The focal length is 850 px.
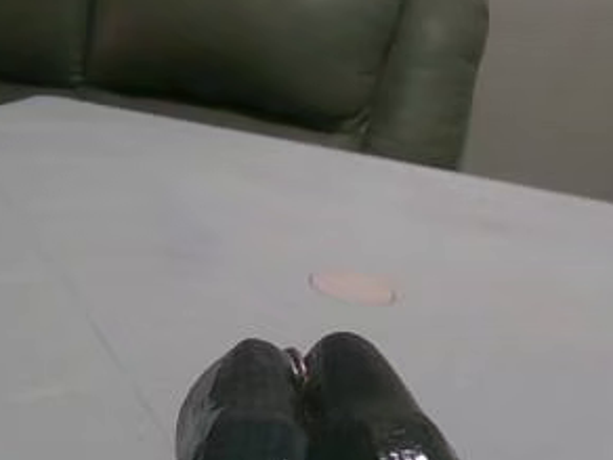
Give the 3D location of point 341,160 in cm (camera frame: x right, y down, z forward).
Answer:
(3.0, -6.1, 78.9)

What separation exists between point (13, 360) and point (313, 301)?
0.553 feet

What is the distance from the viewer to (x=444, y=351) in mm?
405

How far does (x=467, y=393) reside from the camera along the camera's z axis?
0.37m

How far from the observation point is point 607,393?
0.40m

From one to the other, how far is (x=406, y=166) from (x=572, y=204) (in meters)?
0.15

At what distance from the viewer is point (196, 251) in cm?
48.2

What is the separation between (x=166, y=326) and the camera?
373 mm

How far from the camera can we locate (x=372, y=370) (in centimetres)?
8.8

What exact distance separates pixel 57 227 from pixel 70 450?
232mm

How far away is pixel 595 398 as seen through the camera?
0.39 metres

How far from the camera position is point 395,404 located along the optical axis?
7.8 centimetres

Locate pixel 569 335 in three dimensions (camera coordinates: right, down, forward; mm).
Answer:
(139, 57, 458)

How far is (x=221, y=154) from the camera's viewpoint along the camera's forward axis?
74.1 cm

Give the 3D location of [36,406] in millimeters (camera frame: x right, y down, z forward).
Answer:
(-96, 62, 286)

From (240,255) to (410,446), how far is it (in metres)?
0.42

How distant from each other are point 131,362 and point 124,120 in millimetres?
502

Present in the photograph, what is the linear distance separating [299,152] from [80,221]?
1.082ft
